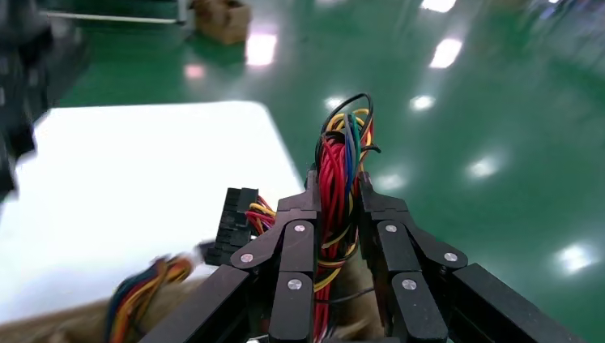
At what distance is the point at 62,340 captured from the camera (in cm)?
29.1

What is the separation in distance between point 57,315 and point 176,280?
0.307ft

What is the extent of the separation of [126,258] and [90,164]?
26.5cm

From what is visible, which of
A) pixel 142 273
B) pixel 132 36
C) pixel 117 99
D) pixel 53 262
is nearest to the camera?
pixel 142 273

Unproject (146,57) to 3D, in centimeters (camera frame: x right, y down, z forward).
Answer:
(-105.6, -77.6, 245.0)

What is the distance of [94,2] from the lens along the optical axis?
114.62 inches

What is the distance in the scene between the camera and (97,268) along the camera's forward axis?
0.577m

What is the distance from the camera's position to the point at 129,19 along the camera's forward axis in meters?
2.681

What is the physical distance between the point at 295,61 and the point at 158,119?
2001 mm

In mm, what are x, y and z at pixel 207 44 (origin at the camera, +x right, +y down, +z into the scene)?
(-723, -973, 2749)

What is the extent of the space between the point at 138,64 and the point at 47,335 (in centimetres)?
239.9

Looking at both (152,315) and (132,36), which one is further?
(132,36)

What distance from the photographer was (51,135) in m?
0.789

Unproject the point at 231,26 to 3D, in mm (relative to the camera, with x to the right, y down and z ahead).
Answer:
(-528, -1078, 2669)

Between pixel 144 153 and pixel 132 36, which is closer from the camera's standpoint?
pixel 144 153

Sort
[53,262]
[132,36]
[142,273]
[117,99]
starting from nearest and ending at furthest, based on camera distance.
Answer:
[142,273]
[53,262]
[117,99]
[132,36]

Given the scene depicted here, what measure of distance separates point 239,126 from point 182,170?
21.9 centimetres

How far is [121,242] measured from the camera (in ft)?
2.036

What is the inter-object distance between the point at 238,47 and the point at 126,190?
7.584ft

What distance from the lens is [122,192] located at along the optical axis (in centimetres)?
70.8

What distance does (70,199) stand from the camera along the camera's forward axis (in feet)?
2.214

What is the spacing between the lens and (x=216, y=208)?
71.8cm

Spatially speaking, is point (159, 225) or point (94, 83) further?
point (94, 83)
